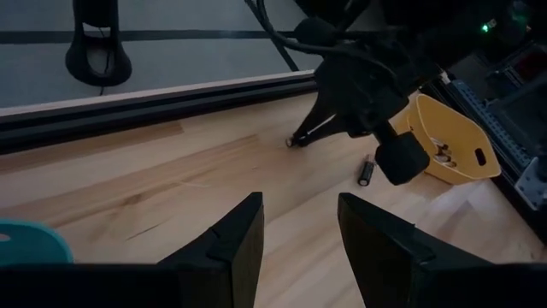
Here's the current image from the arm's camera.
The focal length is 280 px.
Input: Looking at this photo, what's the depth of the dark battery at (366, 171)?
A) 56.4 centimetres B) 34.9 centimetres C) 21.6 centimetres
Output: B
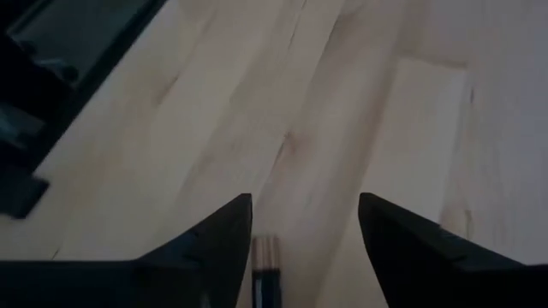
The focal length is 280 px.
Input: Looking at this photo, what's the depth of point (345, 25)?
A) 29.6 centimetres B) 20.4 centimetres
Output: B
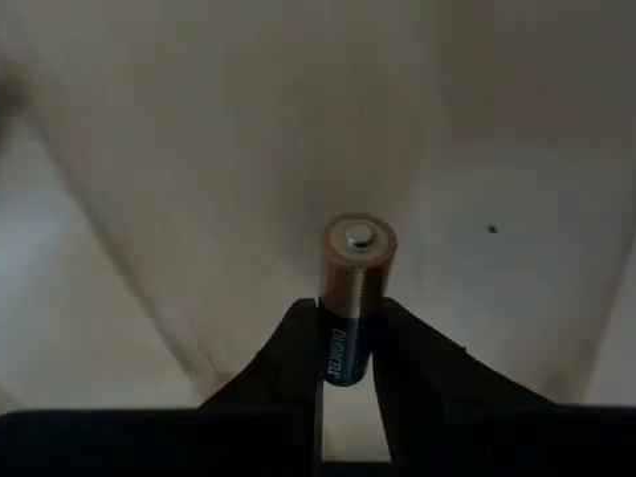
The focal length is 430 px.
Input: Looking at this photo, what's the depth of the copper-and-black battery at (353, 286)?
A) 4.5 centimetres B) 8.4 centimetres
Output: B
